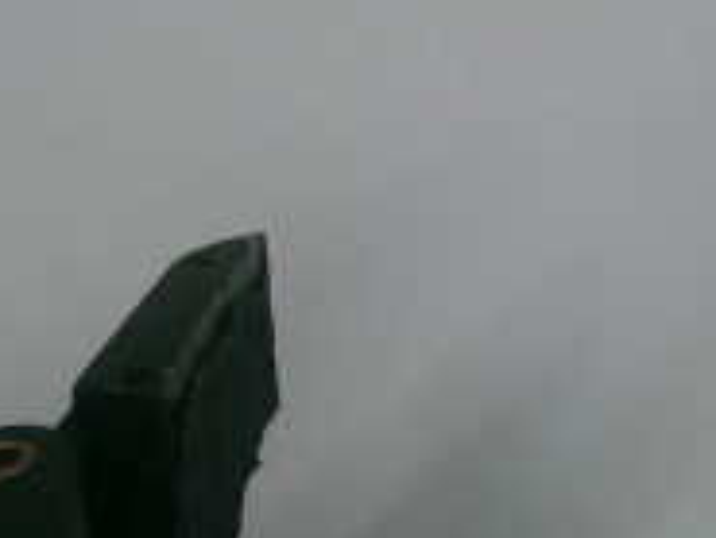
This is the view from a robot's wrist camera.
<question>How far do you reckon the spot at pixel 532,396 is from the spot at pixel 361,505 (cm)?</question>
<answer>Around 4.4 centimeters</answer>
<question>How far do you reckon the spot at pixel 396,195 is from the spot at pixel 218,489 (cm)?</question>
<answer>Around 13.5 centimeters</answer>
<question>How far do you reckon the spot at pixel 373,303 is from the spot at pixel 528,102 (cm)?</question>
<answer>Around 7.9 centimeters</answer>
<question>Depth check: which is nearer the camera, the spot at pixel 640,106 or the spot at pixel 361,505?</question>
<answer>The spot at pixel 361,505</answer>
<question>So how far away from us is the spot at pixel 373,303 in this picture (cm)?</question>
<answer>Around 19.1 centimeters</answer>
